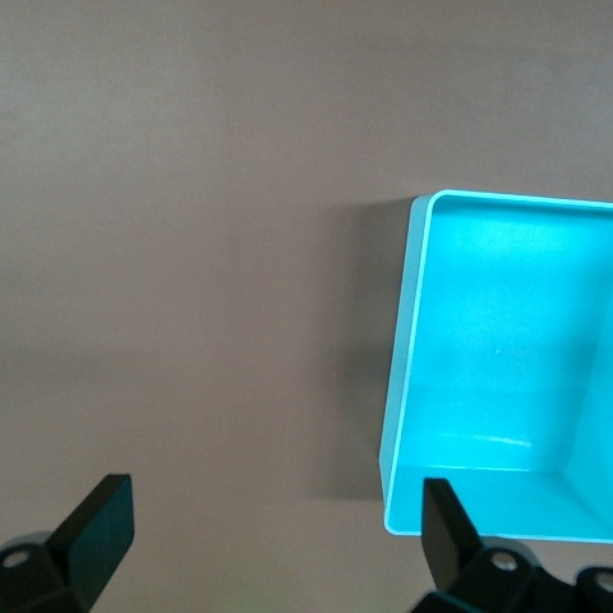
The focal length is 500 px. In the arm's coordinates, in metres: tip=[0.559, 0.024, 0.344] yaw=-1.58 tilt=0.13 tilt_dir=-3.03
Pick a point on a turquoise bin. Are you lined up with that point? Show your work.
Turquoise bin: at (548, 309)
Going straight down, the gripper lands at: (294, 282)
Gap right in the image ~ 0.265 m
Gap up in the image ~ -0.032 m
Image right, in the arm's axes = (cos(yaw), sin(yaw)) = (cos(-1.58), sin(-1.58)) = (-0.009, -1.000)
Image up, in the arm's axes = (-sin(yaw), cos(yaw)) = (1.000, -0.009)
Move = gap right * image right + gap up * image up = 0.265 * (-0.009, -1.000) + (-0.032) * (1.000, -0.009) = (-0.034, -0.265) m
New position = tip + move = (0.559, 0.024) + (-0.034, -0.265) = (0.525, -0.241) m
Distance to move = sqrt((-0.034)**2 + (-0.265)**2) = 0.267 m
Lined up (within 0.02 m)? 0.267 >= 0.02, so no
